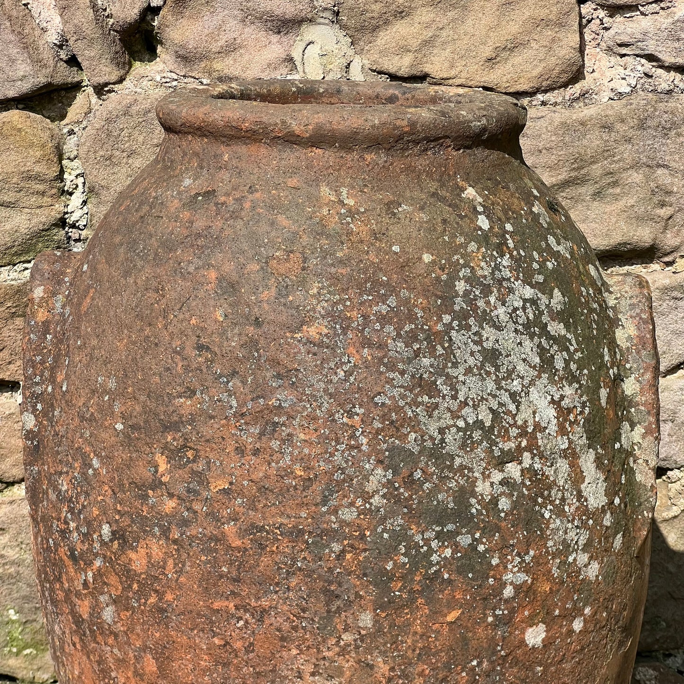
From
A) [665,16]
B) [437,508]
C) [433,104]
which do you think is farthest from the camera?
[665,16]

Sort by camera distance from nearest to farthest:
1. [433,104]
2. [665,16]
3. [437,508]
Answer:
[437,508] < [433,104] < [665,16]

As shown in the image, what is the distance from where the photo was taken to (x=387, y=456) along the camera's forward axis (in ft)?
2.91

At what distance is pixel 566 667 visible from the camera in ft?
3.24

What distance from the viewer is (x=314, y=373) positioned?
2.92 ft

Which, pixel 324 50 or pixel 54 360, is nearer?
pixel 54 360

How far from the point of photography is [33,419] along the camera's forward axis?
110 cm

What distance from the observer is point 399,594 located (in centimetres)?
90

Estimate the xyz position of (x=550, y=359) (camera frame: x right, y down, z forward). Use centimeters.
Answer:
(24, 2, 97)

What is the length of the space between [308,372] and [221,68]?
1010mm

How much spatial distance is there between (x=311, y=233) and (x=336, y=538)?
1.11 ft

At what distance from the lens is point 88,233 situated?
1754 mm

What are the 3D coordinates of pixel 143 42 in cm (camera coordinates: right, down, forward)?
(-41, -61, 168)

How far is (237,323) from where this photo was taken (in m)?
0.91

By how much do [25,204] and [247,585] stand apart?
110cm

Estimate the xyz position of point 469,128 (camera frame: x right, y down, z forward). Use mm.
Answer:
(153, -257, 991)

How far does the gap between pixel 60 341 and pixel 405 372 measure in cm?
47

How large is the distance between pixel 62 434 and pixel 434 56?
1.09 m

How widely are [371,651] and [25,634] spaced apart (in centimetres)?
122

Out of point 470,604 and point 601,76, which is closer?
point 470,604

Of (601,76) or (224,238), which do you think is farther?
(601,76)

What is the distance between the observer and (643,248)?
1729 mm

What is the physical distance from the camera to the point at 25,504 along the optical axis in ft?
5.86
